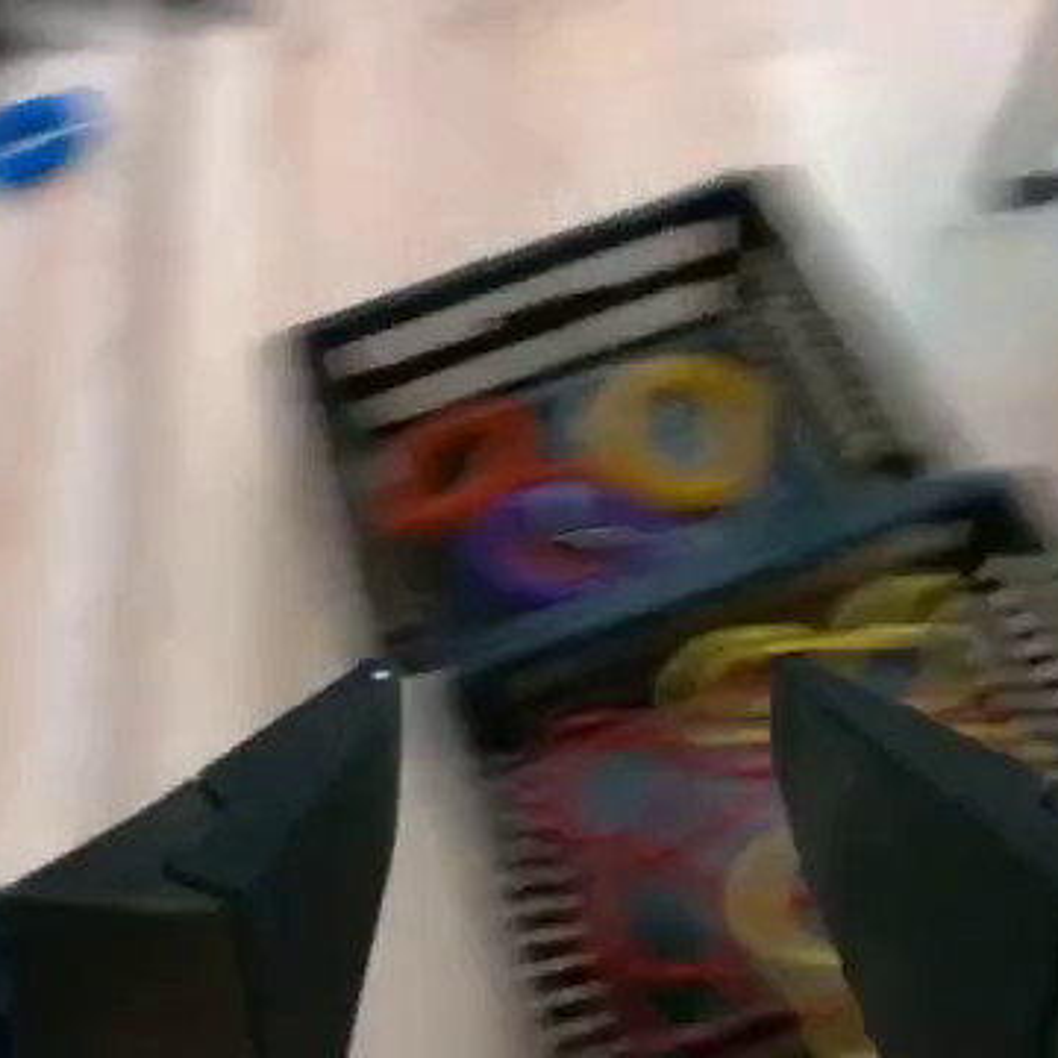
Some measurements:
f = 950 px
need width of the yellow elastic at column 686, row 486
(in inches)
2.3
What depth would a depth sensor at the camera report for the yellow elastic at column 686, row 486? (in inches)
11.3
